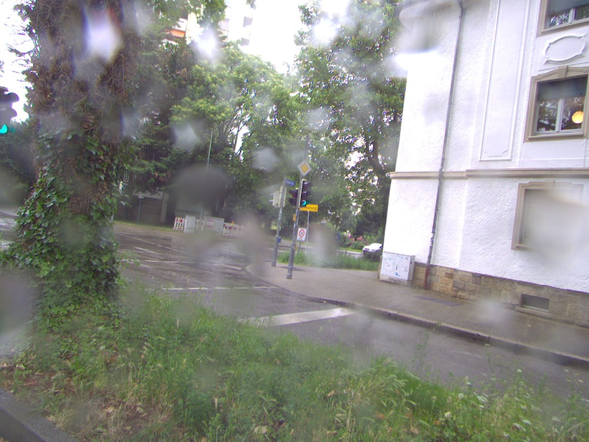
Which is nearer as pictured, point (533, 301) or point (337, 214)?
point (533, 301)

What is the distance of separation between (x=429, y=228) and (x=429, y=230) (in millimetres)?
61

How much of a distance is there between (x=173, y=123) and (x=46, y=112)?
9.22 metres

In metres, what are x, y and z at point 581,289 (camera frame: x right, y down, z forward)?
(7.31, 1.68, 10.17)

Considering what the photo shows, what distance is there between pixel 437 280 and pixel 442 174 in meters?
3.40

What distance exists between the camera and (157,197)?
46.8 meters

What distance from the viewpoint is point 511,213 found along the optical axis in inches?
456

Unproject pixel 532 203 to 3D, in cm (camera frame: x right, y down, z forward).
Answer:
(695, -49, 1170)

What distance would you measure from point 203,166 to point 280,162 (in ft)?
22.3

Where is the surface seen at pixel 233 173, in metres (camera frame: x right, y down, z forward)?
(-5.10, -3.84, 33.54)

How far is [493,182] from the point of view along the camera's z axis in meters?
12.0

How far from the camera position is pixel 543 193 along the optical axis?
36.6 ft

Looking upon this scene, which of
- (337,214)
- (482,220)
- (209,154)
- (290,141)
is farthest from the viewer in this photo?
(337,214)

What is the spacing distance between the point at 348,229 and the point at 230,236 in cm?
3208

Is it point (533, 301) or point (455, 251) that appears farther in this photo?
point (455, 251)

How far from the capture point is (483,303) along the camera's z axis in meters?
11.8

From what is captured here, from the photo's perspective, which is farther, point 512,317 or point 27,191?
point 27,191

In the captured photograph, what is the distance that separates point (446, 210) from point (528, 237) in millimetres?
2562

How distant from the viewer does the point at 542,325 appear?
9690 mm

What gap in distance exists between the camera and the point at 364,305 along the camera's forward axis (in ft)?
30.7

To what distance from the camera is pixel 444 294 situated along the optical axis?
511 inches

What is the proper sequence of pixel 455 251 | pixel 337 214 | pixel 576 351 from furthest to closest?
1. pixel 337 214
2. pixel 455 251
3. pixel 576 351

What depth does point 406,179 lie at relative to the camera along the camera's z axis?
14539mm
